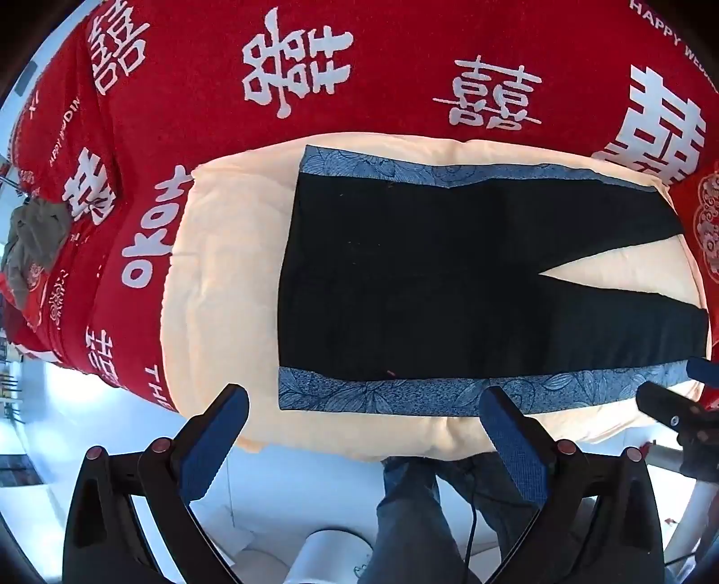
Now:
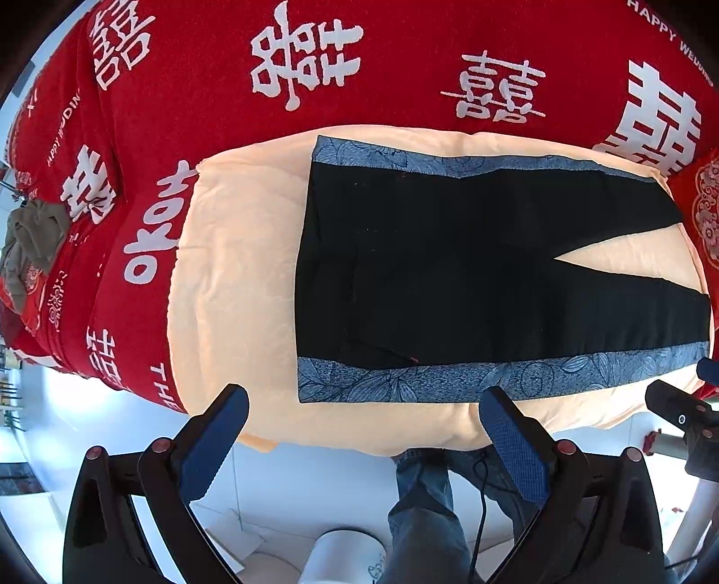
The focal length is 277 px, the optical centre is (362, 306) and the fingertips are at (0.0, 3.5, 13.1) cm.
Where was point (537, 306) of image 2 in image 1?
[521, 322]
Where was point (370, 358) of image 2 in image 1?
[348, 370]
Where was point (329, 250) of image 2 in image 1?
[313, 261]
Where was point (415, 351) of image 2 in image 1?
[394, 365]
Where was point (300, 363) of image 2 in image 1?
[280, 372]
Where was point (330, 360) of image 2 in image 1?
[309, 370]
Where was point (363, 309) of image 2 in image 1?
[342, 321]
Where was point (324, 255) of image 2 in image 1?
[308, 266]
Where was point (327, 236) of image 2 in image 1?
[312, 247]
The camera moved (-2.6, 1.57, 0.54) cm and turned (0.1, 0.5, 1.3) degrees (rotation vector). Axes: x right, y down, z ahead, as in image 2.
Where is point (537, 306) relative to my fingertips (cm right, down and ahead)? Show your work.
In image 1: (521, 322)
Lens distortion: too large to triangulate
Depth by eye ≈ 28.4 cm
Right of the camera ≈ 21.0 cm
Down from the camera ≈ 0.0 cm
From the fingertips = (right, down, depth) - fingertips = (21.0, 0.0, 28.4) - (0.0, 3.5, 13.1) = (21.0, -3.5, 15.3) cm
Between the fingers? no
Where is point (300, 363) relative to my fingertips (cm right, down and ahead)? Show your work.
In image 1: (280, 372)
Lens distortion: too large to triangulate
Depth by eye ≈ 29.3 cm
Right of the camera ≈ -6.8 cm
Down from the camera ≈ 6.2 cm
From the fingertips = (right, down, depth) - fingertips = (-6.8, 6.2, 29.3) - (0.0, 3.5, 13.1) = (-6.8, 2.7, 16.2) cm
Between the fingers? no
